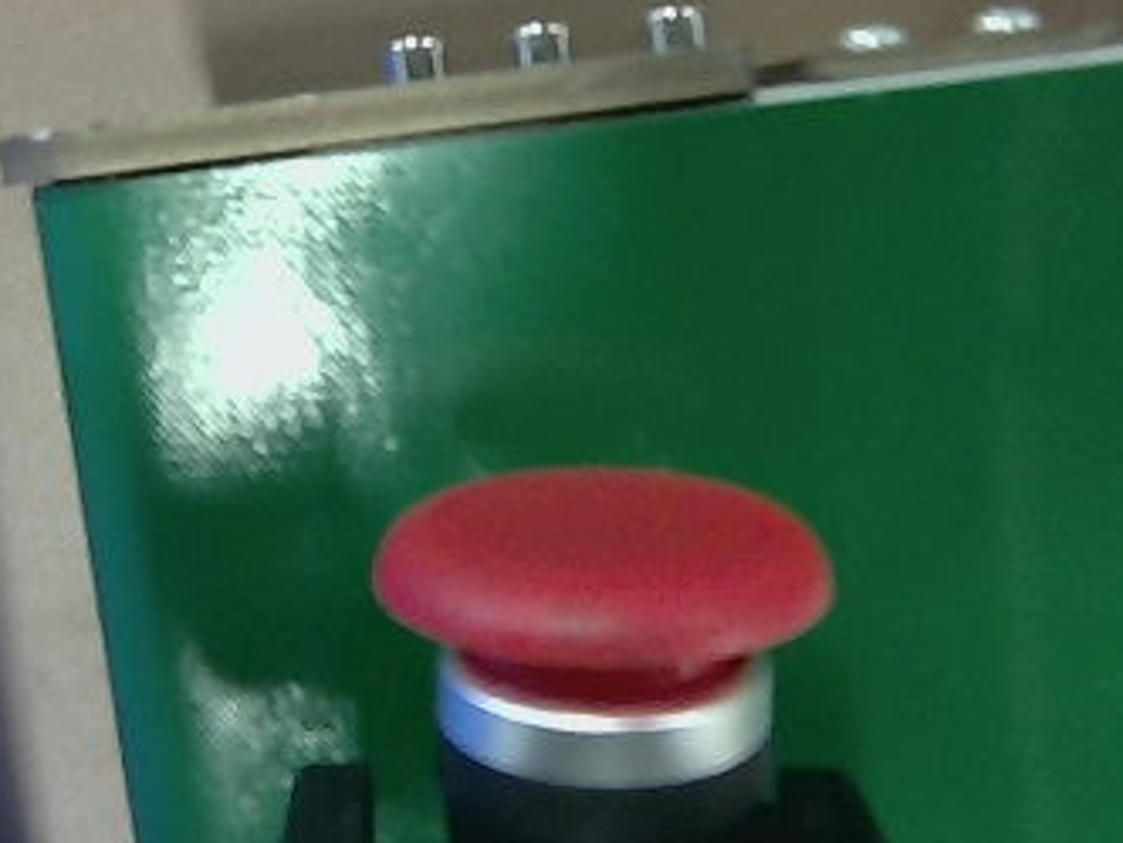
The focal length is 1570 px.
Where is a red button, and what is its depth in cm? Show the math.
Location: (620, 584)
Edges: (377, 585), (830, 585)
Size in pixels = 830 - 377 = 453 px
True size ≈ 3.8 cm
Depth = focal length · true size / size in pixels = 1570 · 3.8 / 453 = 13.2 cm
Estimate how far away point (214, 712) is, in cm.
17.4
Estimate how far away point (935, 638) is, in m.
0.175
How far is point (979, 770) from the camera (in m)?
0.177
